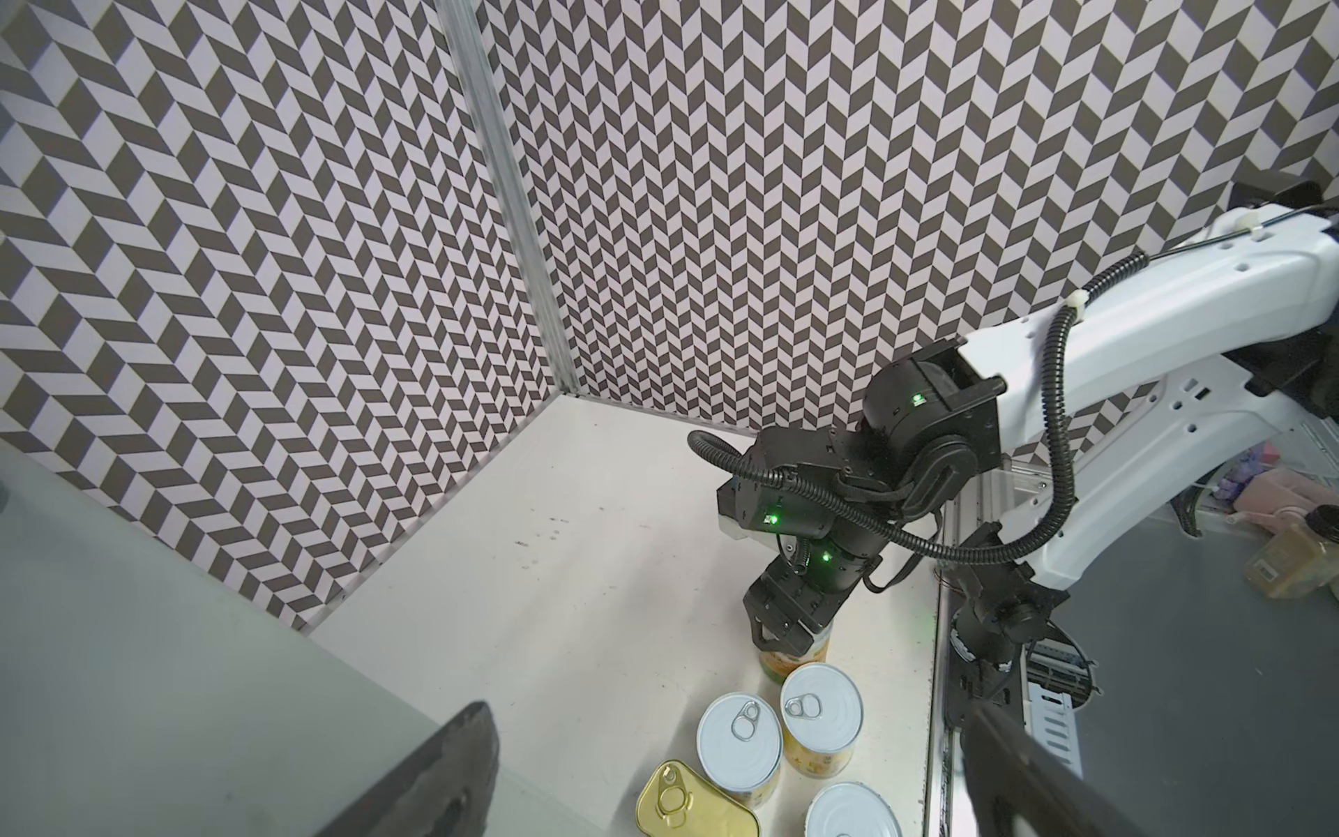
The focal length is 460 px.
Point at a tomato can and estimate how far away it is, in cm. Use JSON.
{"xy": [736, 727], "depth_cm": 41.7}
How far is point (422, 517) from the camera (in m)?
0.72
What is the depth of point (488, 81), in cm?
66.0
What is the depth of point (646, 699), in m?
0.50
